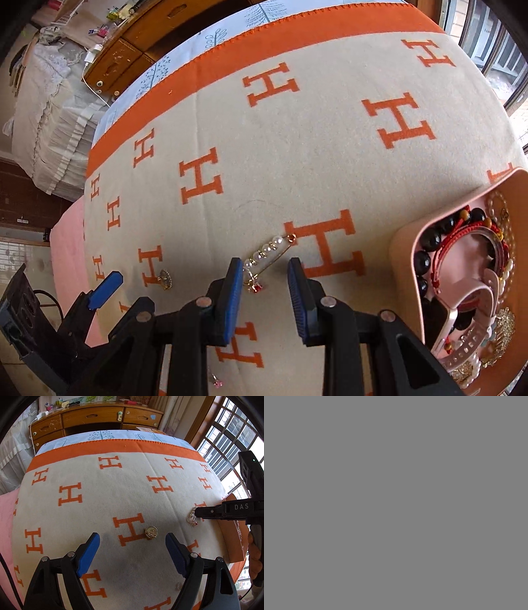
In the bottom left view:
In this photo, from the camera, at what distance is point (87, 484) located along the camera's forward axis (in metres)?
0.167

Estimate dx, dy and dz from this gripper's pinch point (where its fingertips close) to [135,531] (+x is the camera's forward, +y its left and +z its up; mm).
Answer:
(16, -7, 1)

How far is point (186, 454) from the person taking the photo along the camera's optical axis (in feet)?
0.984

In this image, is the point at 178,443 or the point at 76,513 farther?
the point at 178,443

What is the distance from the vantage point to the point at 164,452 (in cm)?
26.3

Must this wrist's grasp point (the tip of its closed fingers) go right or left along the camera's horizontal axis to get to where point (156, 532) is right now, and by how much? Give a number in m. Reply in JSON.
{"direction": "right", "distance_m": 0.038}

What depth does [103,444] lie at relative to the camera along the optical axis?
0.757ft

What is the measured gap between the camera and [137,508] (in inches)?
6.41

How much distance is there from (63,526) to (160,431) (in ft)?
2.880

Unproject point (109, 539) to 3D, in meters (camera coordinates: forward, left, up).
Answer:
(0.134, 0.031, -0.044)

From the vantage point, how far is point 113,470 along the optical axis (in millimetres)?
191

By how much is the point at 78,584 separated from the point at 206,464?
501mm

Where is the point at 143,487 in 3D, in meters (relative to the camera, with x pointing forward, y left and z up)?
(0.184, -0.023, 0.037)

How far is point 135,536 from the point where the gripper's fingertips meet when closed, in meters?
0.015

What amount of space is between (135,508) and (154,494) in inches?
1.90

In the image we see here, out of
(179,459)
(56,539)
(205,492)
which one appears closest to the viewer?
(56,539)

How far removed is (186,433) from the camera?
1.933 feet

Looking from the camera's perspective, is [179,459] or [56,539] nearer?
[56,539]

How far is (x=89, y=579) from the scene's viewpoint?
10.3cm

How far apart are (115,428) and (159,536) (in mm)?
912

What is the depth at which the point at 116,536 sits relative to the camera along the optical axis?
5.44 inches

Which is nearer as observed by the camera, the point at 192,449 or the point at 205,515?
the point at 205,515

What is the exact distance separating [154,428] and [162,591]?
1.059m

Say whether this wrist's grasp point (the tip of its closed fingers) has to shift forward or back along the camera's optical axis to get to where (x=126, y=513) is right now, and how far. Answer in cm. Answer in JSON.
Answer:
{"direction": "forward", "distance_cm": 2.5}

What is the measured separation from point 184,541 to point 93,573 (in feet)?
0.499

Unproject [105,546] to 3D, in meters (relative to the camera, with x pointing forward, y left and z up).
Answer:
(0.129, 0.035, -0.053)

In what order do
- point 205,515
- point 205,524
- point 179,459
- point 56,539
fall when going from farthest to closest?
point 179,459 > point 205,524 > point 205,515 > point 56,539
